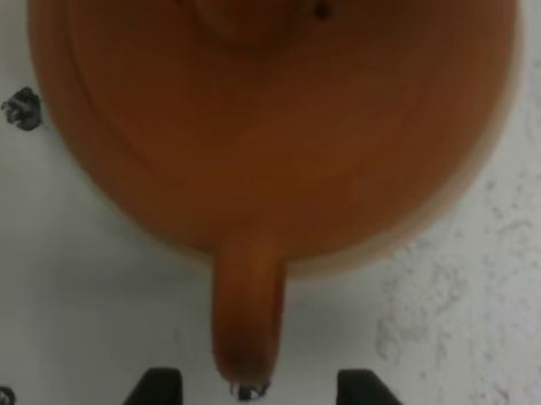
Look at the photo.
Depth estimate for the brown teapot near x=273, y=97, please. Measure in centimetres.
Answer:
about 10.8cm
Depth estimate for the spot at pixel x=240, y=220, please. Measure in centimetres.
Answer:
about 11.4cm
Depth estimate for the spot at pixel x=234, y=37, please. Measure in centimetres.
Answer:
about 10.7cm
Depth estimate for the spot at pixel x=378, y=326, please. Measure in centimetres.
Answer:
about 17.4cm
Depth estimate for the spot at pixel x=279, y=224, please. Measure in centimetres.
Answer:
about 11.5cm
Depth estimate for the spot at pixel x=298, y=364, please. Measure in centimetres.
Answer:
about 17.7cm
